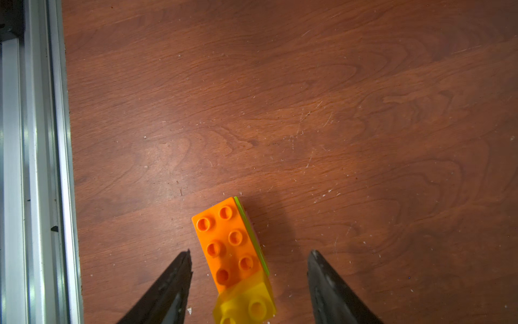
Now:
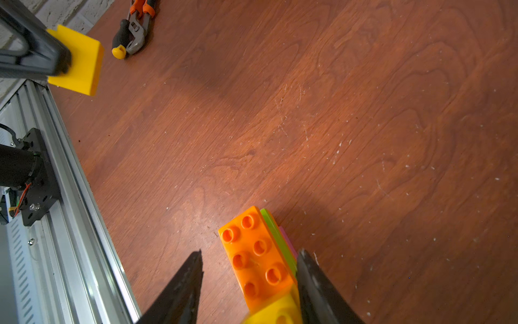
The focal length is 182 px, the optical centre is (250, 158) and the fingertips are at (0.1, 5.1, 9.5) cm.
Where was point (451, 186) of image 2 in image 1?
[381, 275]
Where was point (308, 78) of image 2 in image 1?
[342, 111]
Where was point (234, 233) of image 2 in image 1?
[210, 223]
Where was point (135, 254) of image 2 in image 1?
[91, 158]
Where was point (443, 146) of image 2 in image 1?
[397, 245]
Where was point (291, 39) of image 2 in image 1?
[353, 59]
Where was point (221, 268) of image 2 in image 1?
[171, 224]
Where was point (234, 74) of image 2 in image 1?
[281, 49]
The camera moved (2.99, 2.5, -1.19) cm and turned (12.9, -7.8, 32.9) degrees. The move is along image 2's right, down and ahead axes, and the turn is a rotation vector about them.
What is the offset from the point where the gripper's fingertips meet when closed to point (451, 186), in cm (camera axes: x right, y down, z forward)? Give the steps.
Match in image 1: (381, 275)
Lens distortion: small, but non-square pixels can throw off triangulation
Depth by eye ≈ 14.3 cm
Right of the camera ≈ 15.9 cm
Down from the camera ≈ 2.0 cm
Offset = (right, down, depth) − fingertips = (15.9, 2.0, 14.3) − (0.1, 5.1, 9.5) = (15.8, -3.1, 4.8) cm
Between the fingers? no
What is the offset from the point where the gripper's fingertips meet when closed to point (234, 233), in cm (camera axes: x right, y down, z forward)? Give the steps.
Match in image 1: (210, 223)
Lens distortion: small
Without the rotation = (210, 223) rotated by (-12.9, 7.8, -32.9) degrees = (289, 277)
Parallax in x = 289 − 234 = 55 px
Pixels from centre = 289 − 250 = 39 px
Depth = (focal length × move right − pixels from centre × move ahead) ÷ parallax = (182 × 2.99 − 39 × (-1.19)) ÷ 55 = (544.18 − (-46.41)) ÷ 55 = 590.59 ÷ 55 = 10.7 cm
Right of the camera ≈ -0.9 cm
Down from the camera ≈ 4.1 cm
Offset = (right, down, depth) − fingertips = (-0.9, 4.1, 10.7) − (0.1, 5.1, 9.5) = (-1.0, -1.0, 1.2) cm
Between the fingers? maybe
